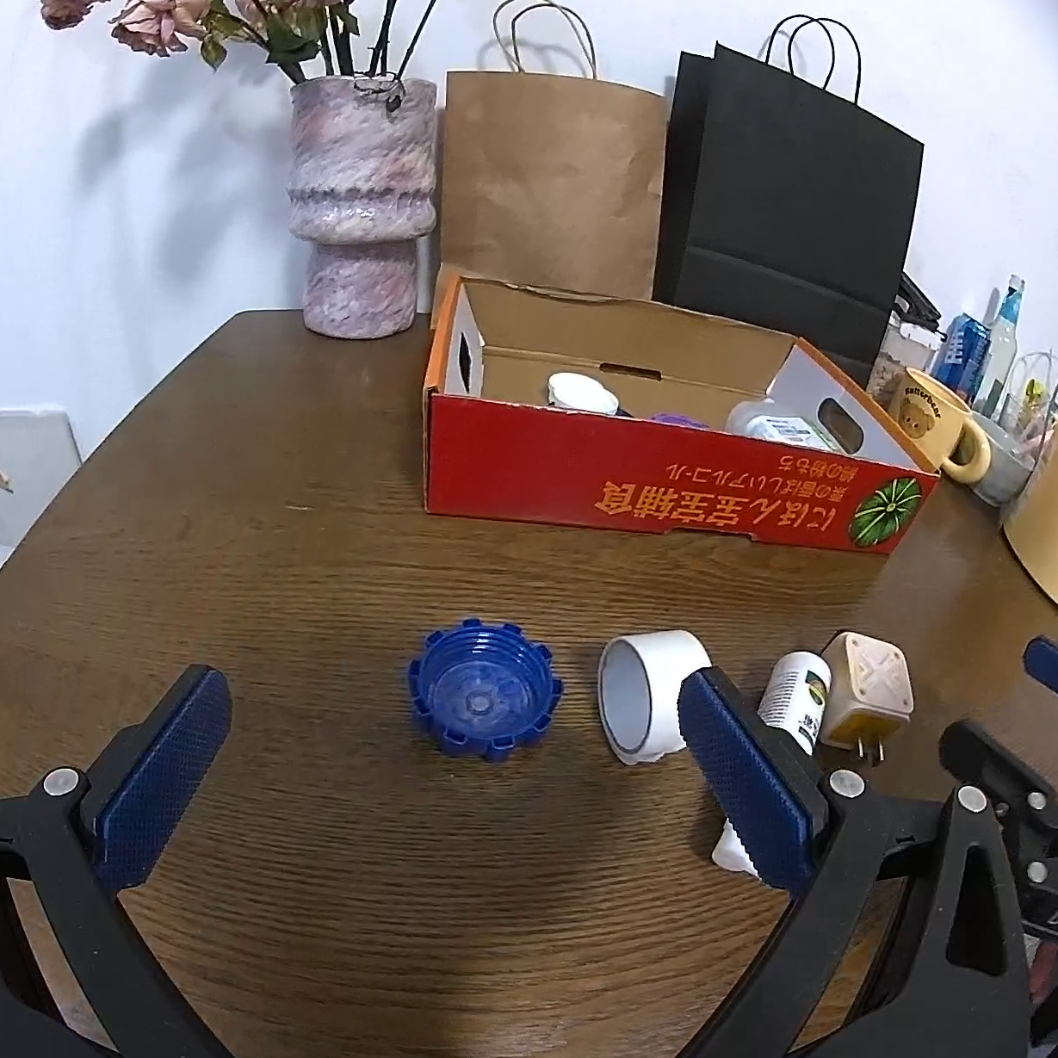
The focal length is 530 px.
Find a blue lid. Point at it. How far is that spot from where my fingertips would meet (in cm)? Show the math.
Where the fingertips would meet: pixel (451, 651), depth ≈ 13.1 cm
Blue lid: pixel (482, 688), depth ≈ 18.9 cm
Ahead = object depth - fingertip depth = 18.9 - 13.1 = 5.8 cm
Right of the fingertips ≈ 1.1 cm
Down from the fingertips ≈ 3.0 cm
Distance = sqrt(ahead^2 + right^2 + down^2) = sqrt(5.8^2 + 1.1^2 + 3.0^2) = 6.6 cm
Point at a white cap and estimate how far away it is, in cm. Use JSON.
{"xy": [568, 392], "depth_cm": 31.4}
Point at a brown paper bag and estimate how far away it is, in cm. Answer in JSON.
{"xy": [549, 163], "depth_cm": 38.5}
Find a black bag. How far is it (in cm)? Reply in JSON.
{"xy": [788, 190], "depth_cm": 32.9}
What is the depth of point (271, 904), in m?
0.124
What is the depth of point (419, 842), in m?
0.147
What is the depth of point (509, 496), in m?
0.259
